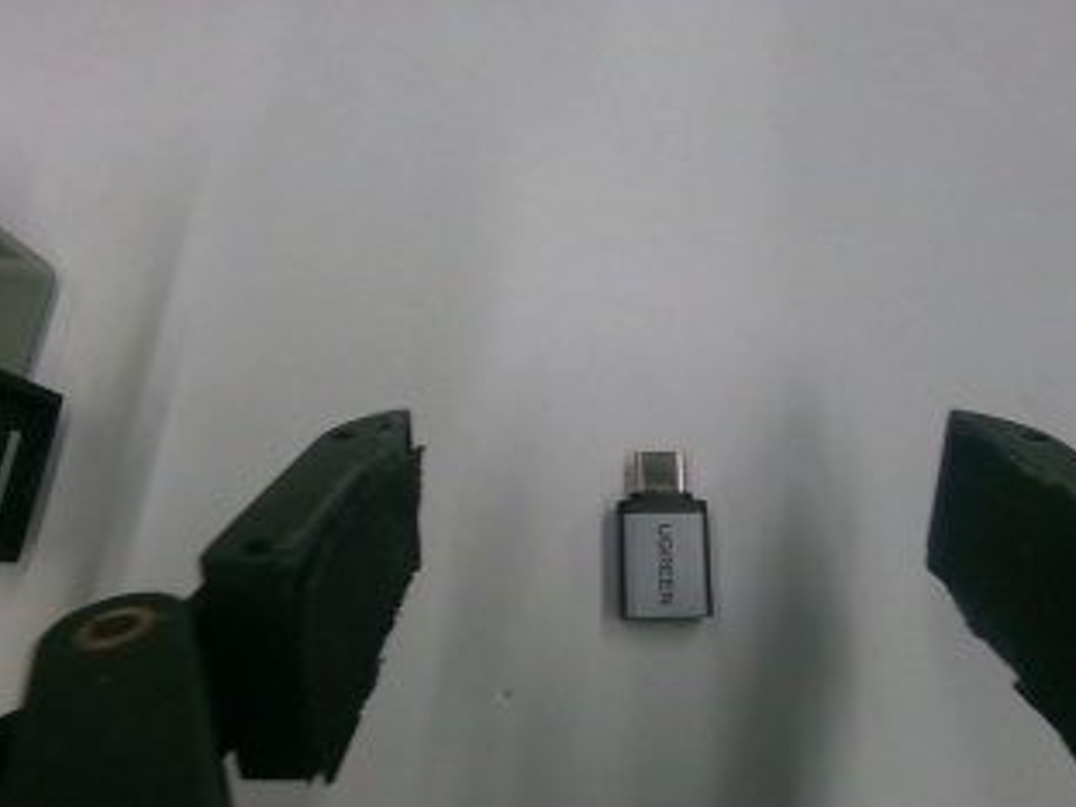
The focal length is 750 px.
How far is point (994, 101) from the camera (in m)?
0.15
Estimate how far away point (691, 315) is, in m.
0.14
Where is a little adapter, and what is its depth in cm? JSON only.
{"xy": [663, 515], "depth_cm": 11.8}
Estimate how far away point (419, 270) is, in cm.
13.5
